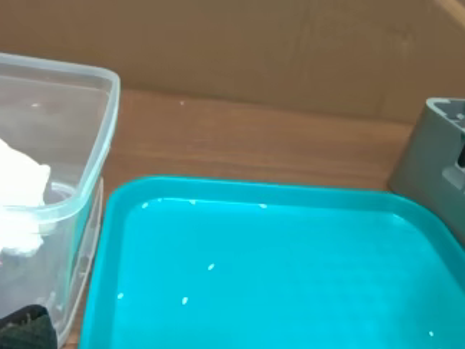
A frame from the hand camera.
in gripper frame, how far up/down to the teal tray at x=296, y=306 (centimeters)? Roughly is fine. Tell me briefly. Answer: Move 16 centimeters down.
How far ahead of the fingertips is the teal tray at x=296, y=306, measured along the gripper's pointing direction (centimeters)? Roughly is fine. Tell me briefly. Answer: About 18 centimeters along the axis.
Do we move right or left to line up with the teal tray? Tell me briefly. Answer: I'd say right.
